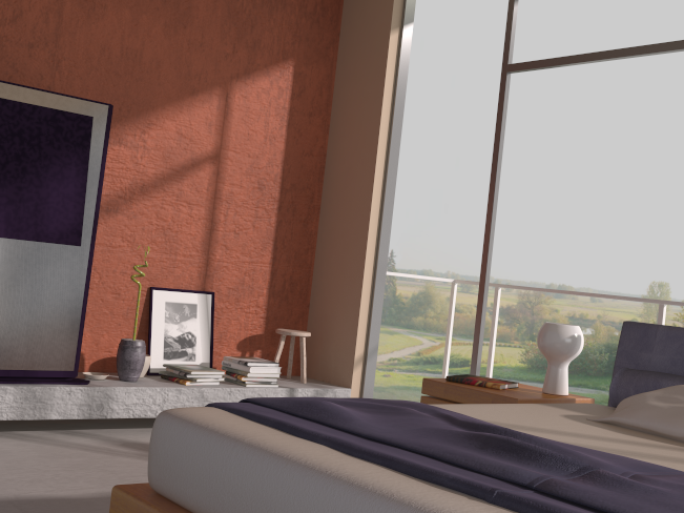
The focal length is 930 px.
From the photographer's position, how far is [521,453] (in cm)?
238

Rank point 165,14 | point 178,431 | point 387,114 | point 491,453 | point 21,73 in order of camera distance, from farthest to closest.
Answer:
point 387,114, point 165,14, point 21,73, point 178,431, point 491,453

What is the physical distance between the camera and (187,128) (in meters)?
6.12

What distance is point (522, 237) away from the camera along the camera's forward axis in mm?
23164

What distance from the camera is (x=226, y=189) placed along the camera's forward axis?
632cm

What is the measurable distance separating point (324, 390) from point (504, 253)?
57.5 feet

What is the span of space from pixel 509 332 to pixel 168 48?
18.2 m

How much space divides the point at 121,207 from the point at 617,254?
19116mm

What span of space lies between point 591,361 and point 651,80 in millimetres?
7274

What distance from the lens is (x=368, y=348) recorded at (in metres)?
6.36

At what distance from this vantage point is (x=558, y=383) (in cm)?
441

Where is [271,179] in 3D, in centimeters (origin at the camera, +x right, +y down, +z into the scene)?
(-49, -54, 653)

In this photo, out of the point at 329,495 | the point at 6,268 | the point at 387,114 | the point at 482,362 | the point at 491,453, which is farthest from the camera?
the point at 482,362

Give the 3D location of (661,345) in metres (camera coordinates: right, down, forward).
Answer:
(1.43, 0.40, 4.11)

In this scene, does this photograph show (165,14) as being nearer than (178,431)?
No

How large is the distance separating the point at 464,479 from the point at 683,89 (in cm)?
2314

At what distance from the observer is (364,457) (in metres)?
2.37

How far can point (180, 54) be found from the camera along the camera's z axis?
606cm

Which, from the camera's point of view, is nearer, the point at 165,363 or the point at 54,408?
the point at 54,408

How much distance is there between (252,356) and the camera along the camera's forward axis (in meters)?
6.51

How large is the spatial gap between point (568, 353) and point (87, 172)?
2813 mm

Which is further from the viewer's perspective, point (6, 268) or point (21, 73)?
point (21, 73)

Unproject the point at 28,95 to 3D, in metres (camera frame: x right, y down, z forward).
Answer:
(-1.68, -0.87, 5.10)
